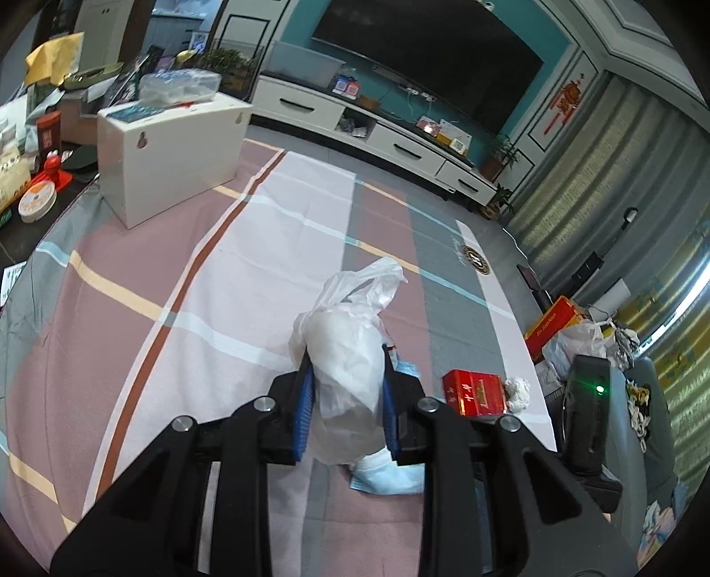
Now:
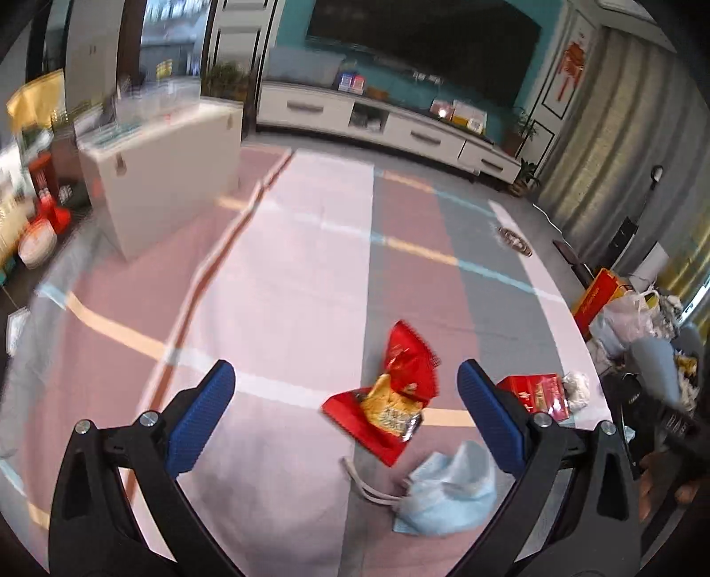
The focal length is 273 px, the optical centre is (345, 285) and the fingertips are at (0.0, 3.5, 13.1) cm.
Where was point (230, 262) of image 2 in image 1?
[224, 243]
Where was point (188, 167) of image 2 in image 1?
[197, 152]
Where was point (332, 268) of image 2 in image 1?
[310, 261]
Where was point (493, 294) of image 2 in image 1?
[449, 302]
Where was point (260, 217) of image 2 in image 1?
[252, 207]
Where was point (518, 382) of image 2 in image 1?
[462, 375]
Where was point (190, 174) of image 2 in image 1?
[198, 158]
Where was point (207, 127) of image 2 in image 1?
[219, 118]
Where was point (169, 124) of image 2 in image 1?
[189, 110]
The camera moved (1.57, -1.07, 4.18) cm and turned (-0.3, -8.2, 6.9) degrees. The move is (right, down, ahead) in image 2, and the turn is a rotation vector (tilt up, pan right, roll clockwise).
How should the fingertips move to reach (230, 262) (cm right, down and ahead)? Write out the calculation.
Match in image 1: (224, 243)
Lens distortion: too large to triangulate
Depth: about 24.8 cm
Right of the camera: about -11.1 cm
Down from the camera: about -2.3 cm
Offset = (right, down, depth) - fingertips = (-11.1, -2.3, 24.8) - (0.0, 3.5, 13.1) = (-11.1, -5.8, 11.7) cm
Between the fingers? no
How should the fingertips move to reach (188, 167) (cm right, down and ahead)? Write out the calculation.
Match in image 1: (197, 152)
Lens distortion: large, but it mostly cancels out here
Corrected for the turn = (197, 152) rotated by (0.3, 8.2, -6.9) degrees = (230, 174)
Parallax in x = 230 - 188 = 42 px
Pixels from centre = 230 - 345 = -115 px
Depth = (focal length * move right - pixels from centre * move ahead) / parallax = (273 * 1.57 - (-115) * 4.18) / 42 = (428.61 - (-480.7)) / 42 = 909.31 / 42 = 21.7 cm
Right of the camera: about -15.4 cm
Down from the camera: about -11.5 cm
Offset = (right, down, depth) - fingertips = (-15.4, -11.5, 21.7) - (0.0, 3.5, 13.1) = (-15.4, -15.0, 8.6) cm
Between the fingers? no
